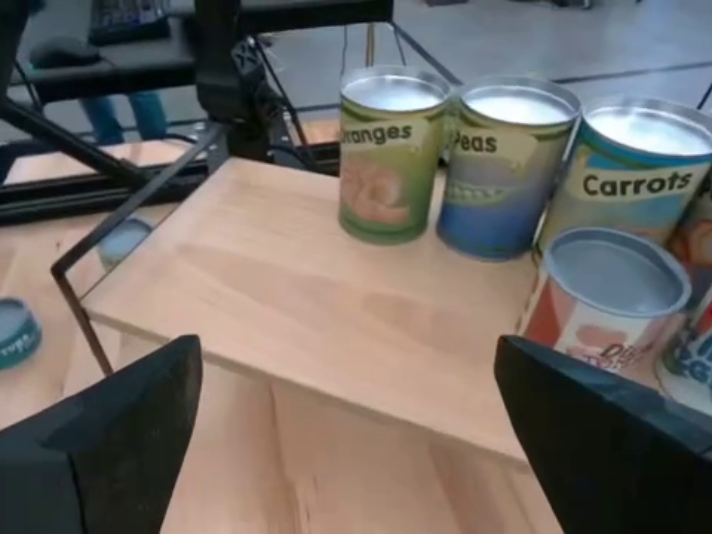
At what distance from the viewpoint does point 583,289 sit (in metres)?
0.237

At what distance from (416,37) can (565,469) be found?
394.8 cm

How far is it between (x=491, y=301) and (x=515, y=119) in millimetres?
106

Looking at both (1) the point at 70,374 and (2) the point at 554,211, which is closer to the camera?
(2) the point at 554,211

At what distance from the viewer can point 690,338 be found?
241 mm

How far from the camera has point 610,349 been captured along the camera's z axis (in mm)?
234

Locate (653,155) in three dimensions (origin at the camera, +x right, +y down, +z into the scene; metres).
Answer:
(0.141, -0.054, 0.242)

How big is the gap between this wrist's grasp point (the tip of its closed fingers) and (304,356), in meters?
0.161

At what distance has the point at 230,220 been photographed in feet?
1.161

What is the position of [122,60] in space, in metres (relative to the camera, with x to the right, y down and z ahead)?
(-0.415, -0.368, 0.816)

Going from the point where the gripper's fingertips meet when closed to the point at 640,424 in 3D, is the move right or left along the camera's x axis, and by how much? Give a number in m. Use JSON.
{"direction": "right", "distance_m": 0.039}

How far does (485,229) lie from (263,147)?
0.385 meters

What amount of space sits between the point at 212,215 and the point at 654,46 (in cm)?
408.5

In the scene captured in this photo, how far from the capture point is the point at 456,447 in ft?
0.782

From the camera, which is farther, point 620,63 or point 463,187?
point 620,63

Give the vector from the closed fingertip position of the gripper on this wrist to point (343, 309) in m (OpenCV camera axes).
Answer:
(-0.008, 0.006, 0.183)

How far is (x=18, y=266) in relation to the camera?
0.519 meters

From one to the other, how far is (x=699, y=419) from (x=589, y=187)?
0.730ft

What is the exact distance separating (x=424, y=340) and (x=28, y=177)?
0.654 metres

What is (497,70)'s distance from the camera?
316.2 cm

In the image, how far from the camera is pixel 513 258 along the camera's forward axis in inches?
12.91

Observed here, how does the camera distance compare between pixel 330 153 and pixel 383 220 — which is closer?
pixel 383 220

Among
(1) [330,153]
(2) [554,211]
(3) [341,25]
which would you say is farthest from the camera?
(3) [341,25]

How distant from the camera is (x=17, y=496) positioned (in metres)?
0.046

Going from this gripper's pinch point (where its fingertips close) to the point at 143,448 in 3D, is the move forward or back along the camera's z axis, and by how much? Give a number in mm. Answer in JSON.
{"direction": "back", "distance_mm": 36}

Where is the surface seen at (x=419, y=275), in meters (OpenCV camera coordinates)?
(0.040, 0.005, 0.317)

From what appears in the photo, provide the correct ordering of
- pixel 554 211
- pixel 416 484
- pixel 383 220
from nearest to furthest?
pixel 554 211
pixel 383 220
pixel 416 484
